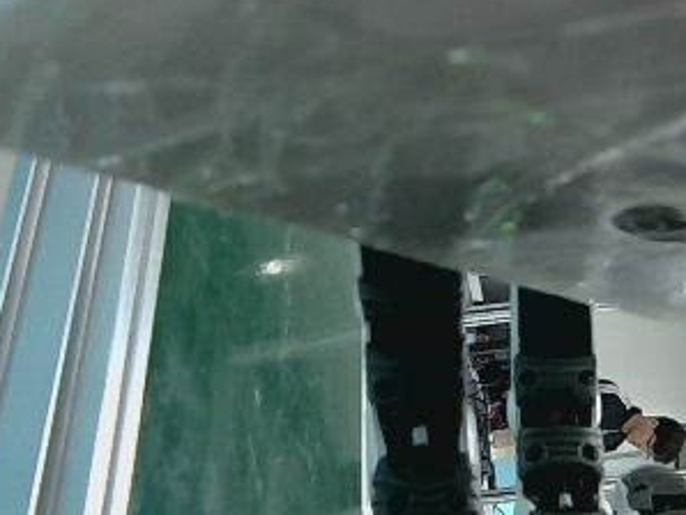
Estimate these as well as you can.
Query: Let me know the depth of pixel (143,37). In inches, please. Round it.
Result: 4 inches.
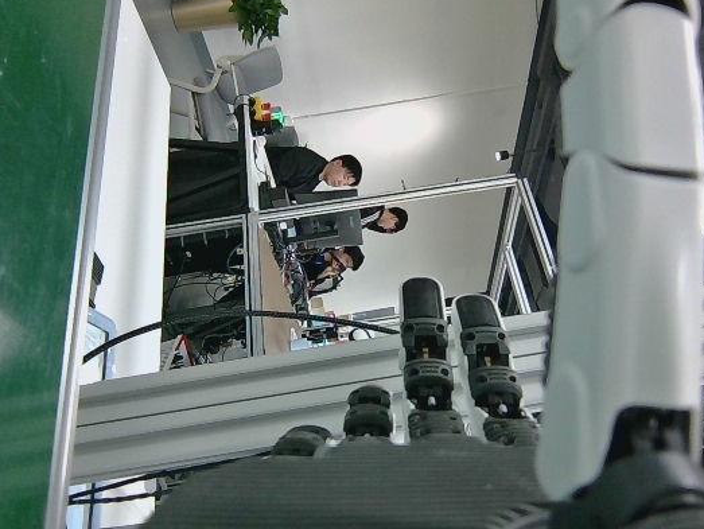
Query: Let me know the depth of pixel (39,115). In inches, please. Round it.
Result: 11 inches.
